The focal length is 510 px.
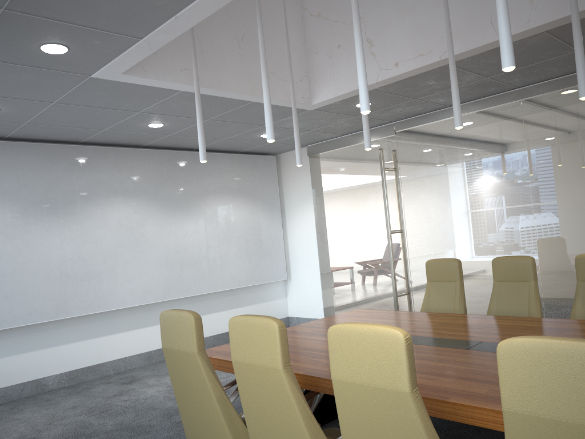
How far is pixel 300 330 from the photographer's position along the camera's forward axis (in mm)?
4991

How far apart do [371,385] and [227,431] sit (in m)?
1.42

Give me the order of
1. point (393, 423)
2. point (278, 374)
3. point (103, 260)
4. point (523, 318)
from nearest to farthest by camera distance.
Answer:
point (393, 423) → point (278, 374) → point (523, 318) → point (103, 260)

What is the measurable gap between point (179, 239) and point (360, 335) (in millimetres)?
6597

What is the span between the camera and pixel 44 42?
393cm

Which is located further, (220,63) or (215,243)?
(215,243)

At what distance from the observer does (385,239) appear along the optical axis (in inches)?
333

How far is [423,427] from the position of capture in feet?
6.83

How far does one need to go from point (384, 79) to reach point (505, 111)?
2.22 meters

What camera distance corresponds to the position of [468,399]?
2634 millimetres

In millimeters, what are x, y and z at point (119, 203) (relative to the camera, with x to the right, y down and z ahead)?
(-2657, -250, 7789)

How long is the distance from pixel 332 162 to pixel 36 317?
5360mm

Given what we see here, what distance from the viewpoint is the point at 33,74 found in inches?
180

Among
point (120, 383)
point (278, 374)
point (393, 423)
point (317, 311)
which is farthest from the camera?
point (317, 311)

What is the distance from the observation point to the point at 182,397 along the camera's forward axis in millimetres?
3513

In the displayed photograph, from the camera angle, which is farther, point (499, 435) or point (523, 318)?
point (523, 318)

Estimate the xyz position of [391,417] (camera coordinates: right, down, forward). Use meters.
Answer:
(0.43, 0.85, 2.18)

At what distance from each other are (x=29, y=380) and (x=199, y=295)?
114 inches

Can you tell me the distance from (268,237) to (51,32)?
643 cm

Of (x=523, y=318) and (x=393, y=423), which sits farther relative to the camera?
(x=523, y=318)

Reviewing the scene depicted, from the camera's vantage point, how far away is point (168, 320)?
11.2 feet

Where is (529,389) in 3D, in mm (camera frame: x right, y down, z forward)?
(804, 577, 1720)

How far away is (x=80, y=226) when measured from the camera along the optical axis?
289 inches
